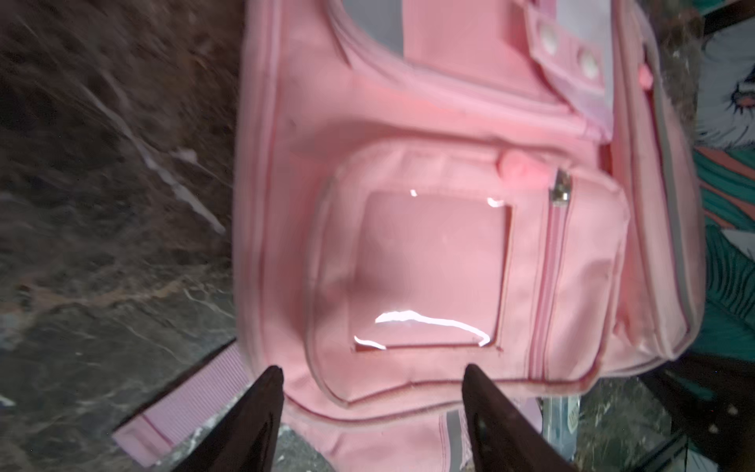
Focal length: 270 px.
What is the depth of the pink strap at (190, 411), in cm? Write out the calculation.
Physical size ~ 2.5 cm
Edge pixels: (174, 389), (201, 425)
Size in pixels = sqrt((201 - 174)**2 + (425 - 389)**2) = 45 px
Depth = focal length * physical size / size in pixels = 270 * 2.5 / 45 = 15.0 cm
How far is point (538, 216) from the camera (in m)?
0.13
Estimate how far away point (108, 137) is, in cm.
12.6
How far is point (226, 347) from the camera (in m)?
0.15
